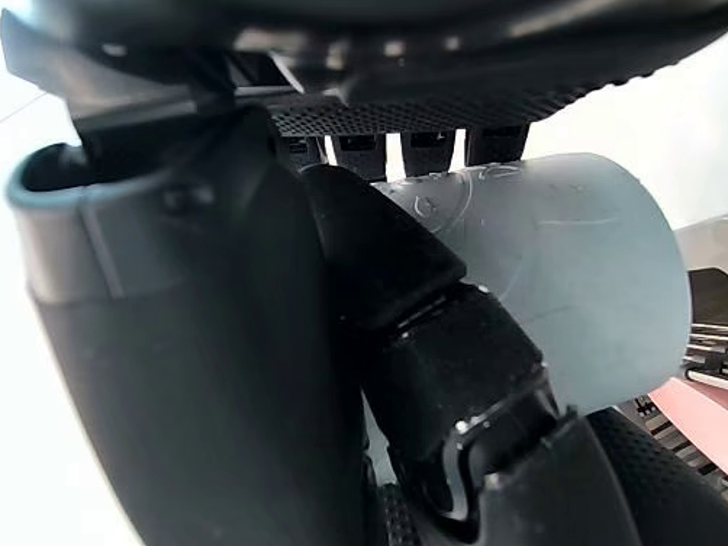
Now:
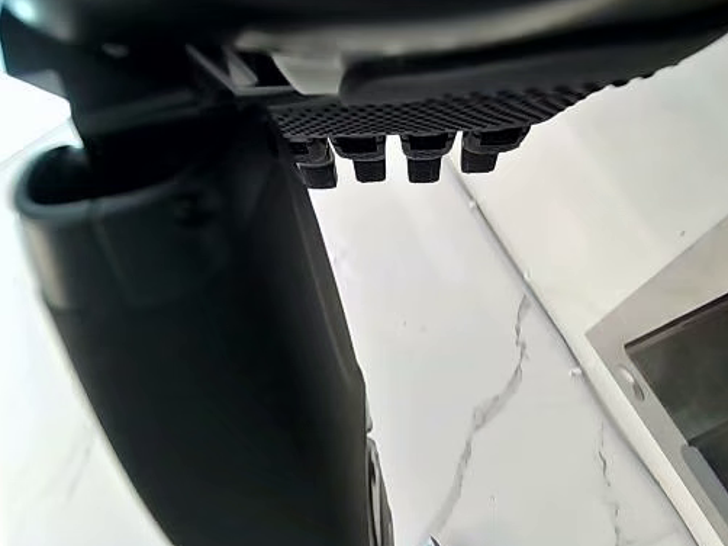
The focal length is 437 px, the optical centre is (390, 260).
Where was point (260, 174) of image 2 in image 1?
on the gripper
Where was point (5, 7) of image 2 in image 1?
on the gripper
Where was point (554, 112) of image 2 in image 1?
on the gripper
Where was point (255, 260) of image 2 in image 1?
on the gripper
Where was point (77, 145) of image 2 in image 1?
on the gripper
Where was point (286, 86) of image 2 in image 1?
on the gripper
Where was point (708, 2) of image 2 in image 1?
on the gripper
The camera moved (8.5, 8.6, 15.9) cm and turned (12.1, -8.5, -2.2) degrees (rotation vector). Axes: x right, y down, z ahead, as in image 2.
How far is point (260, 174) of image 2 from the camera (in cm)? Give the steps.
Match in image 1: it moves with the camera, so can't triangulate
Depth by eye ~ 5.4 cm
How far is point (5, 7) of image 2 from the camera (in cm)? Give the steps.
Match in image 1: it moves with the camera, so can't triangulate
Depth by eye ~ 4.6 cm
